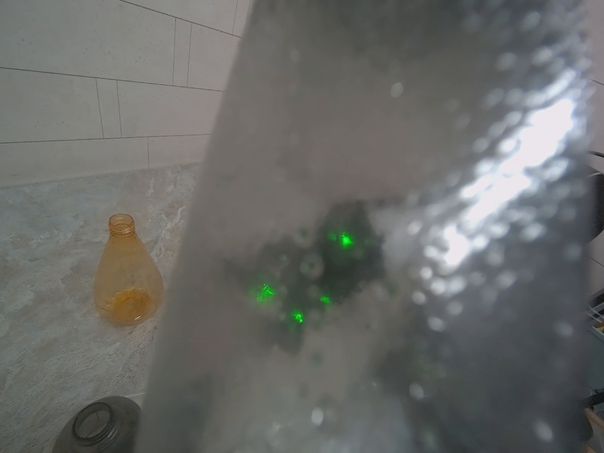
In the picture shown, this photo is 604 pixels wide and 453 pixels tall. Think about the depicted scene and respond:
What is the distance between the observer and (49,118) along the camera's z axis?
52.9 centimetres

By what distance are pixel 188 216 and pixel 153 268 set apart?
0.20m

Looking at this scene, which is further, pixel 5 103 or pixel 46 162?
pixel 46 162

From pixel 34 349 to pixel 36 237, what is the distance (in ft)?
0.64

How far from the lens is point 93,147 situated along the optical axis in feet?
2.00

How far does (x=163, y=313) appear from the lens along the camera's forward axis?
424mm

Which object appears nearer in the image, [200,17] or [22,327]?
[22,327]

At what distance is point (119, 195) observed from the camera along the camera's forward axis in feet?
1.85

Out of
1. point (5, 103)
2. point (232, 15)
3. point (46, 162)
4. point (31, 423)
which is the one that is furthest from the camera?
point (232, 15)

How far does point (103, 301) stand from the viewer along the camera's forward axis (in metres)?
0.39

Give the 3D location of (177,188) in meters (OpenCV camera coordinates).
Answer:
(-0.311, -0.086, 0.643)

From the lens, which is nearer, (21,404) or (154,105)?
(21,404)

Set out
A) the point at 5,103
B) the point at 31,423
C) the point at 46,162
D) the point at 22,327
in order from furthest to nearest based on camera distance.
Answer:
1. the point at 46,162
2. the point at 5,103
3. the point at 22,327
4. the point at 31,423

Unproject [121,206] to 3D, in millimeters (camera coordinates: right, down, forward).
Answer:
(-382, -39, 545)

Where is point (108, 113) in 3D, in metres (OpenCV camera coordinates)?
(-0.437, -0.239, 0.589)

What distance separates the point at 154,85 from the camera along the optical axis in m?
0.62

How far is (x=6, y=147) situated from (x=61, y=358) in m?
0.44

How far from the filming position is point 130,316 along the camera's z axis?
0.41 m

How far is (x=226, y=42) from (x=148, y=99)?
23.7 cm

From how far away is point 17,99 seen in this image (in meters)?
0.48

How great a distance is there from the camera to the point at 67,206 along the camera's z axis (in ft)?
1.64

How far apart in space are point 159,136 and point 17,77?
263 mm

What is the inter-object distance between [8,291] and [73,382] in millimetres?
170
